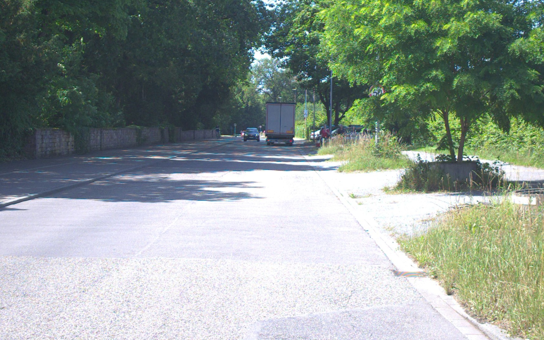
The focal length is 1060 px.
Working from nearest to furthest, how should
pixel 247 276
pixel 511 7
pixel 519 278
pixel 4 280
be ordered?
pixel 519 278
pixel 4 280
pixel 247 276
pixel 511 7

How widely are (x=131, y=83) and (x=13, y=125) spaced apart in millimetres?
24784

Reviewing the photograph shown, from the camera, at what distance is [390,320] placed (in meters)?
8.47

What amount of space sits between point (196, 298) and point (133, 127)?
5729 centimetres

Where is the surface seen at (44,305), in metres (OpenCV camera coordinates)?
(-1.86, 1.10, 8.68)

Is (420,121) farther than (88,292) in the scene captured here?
Yes

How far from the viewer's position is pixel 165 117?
79.4 m

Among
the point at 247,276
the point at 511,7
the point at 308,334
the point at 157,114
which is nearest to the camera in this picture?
the point at 308,334

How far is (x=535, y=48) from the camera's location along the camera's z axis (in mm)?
21466

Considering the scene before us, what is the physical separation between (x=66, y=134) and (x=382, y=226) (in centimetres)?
3004

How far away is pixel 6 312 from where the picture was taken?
8.38m

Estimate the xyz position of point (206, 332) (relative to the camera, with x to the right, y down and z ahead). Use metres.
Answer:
(-0.48, 1.18, 7.80)

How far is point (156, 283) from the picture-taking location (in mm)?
10139

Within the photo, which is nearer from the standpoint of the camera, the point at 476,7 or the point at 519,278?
the point at 519,278

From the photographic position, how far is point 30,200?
2045cm

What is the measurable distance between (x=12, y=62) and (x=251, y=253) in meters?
17.4

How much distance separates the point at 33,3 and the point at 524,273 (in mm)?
29931

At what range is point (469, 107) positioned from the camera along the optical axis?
23.4 meters

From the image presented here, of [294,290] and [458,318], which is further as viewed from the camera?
[294,290]

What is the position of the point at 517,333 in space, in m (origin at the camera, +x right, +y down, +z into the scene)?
(1.74, 1.16, 7.55)

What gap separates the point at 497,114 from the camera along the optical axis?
23.3 metres

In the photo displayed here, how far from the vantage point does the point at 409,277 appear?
37.1 ft

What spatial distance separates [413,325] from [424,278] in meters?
3.12
